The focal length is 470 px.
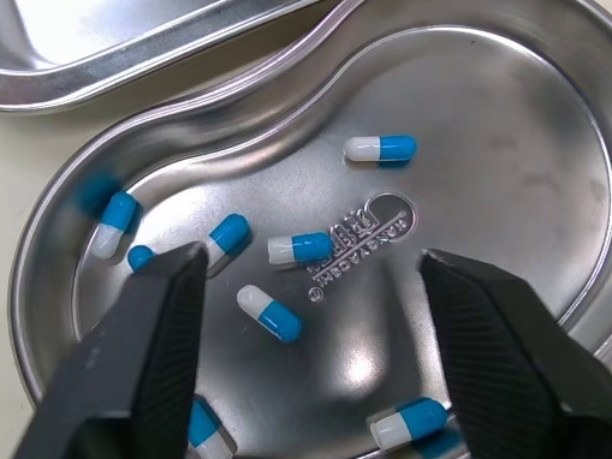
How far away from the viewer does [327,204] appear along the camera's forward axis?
0.464ft

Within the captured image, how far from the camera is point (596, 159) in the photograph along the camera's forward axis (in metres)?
0.143

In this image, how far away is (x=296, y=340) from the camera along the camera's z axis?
0.131m

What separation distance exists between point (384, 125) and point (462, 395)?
85mm

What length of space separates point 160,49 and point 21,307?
0.078 metres

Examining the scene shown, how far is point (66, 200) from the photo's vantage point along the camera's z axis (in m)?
0.121

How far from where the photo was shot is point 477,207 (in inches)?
5.61

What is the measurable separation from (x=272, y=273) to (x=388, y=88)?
6.9 cm

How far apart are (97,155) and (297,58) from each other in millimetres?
60

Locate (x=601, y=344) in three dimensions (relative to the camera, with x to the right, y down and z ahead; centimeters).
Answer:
(7.2, 2.8, 11.8)

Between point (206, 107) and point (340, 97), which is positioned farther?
point (340, 97)

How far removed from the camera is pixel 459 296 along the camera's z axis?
9.0cm

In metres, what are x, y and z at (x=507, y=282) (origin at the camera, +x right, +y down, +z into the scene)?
(0.034, 0.009, 0.082)

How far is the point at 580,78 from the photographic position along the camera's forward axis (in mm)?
142

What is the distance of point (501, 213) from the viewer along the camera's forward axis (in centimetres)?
14.2

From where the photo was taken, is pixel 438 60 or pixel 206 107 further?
pixel 438 60

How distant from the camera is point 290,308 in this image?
0.134m

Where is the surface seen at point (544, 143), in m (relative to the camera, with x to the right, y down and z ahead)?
(0.072, -0.026, 0.145)

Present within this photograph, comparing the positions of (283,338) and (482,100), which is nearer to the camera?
(283,338)

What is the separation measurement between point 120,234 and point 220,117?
0.147 ft
